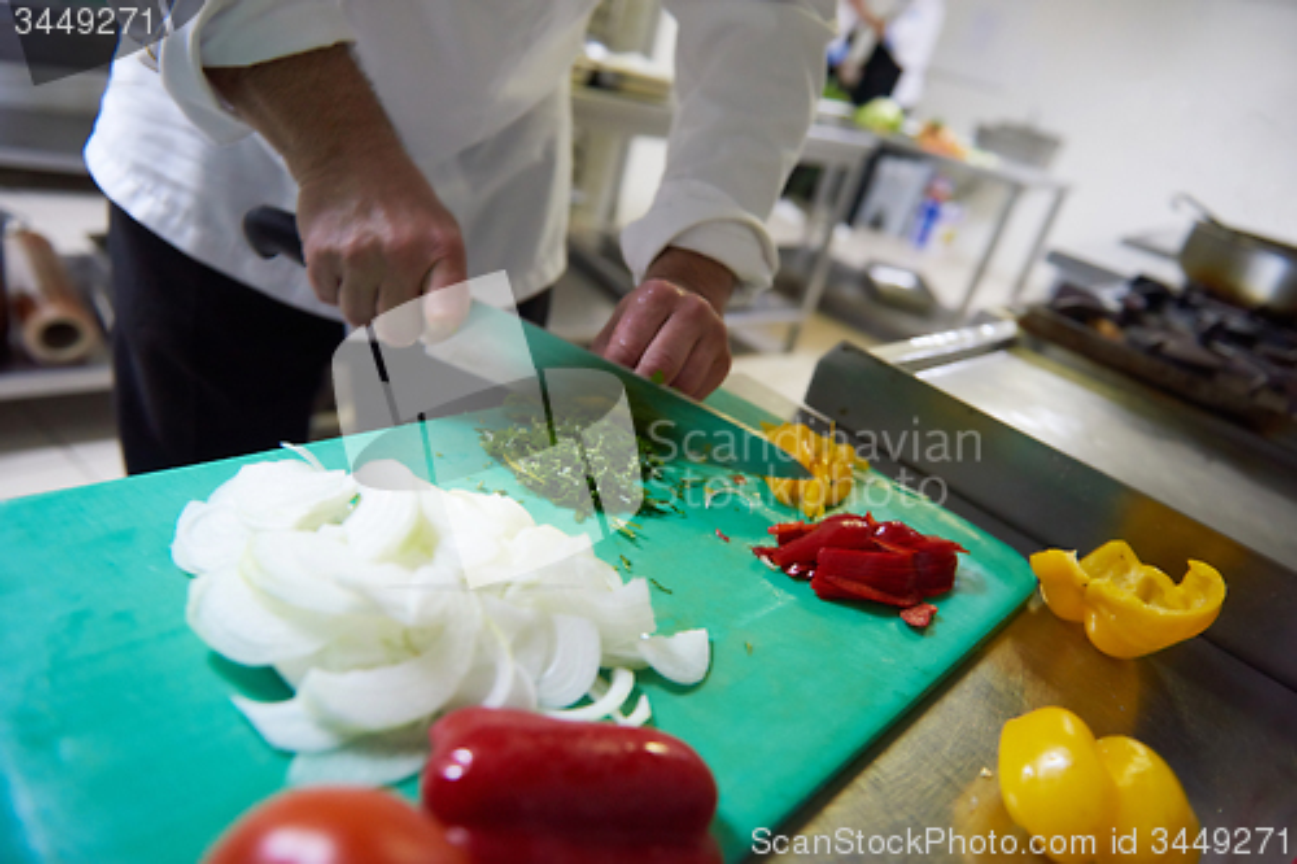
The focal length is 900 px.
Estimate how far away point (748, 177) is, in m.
0.52
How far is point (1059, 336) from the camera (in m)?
0.66
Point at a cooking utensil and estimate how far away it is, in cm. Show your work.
Location: (556, 359)
Edge pixels: (245, 234), (805, 473)
Size in pixels = √((805 − 245)² + (473 − 234)²) = 609 px
Actual size ≈ 32.0 cm
Distance from the camera = focal length × actual size / size in pixels = 900 × 32.0 / 609 = 47.3 cm
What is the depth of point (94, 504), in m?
0.35
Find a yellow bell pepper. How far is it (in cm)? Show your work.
Location: (1129, 598)
Edge pixels: (1036, 577), (1217, 613)
Size in pixels = √((1217 − 1036)² + (613 − 577)²) = 185 px
Actual size ≈ 8.0 cm
Distance from the camera = focal length × actual size / size in pixels = 900 × 8.0 / 185 = 38.9 cm
